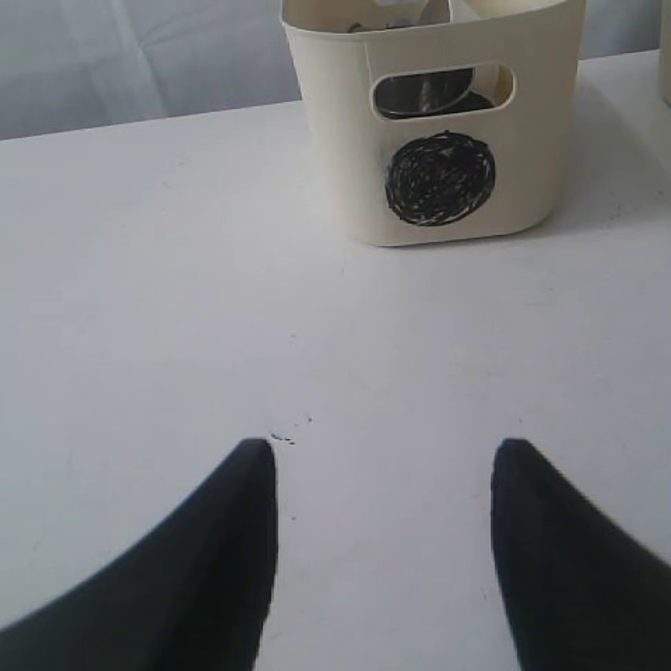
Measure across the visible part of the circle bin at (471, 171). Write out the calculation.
Physical size ≈ 15.5 cm
Edges: (309, 123), (569, 123)
Size in pixels = 569 - 309 = 260 px
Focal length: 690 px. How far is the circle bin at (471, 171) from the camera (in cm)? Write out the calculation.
Depth = focal length × physical size / size in pixels = 690 × 15.5 / 260 = 41.1 cm
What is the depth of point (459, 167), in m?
0.404
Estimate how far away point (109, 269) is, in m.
0.474
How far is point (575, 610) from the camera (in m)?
0.091
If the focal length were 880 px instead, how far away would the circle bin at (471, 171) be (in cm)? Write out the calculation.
Depth = focal length × physical size / size in pixels = 880 × 15.5 / 260 = 52.5 cm
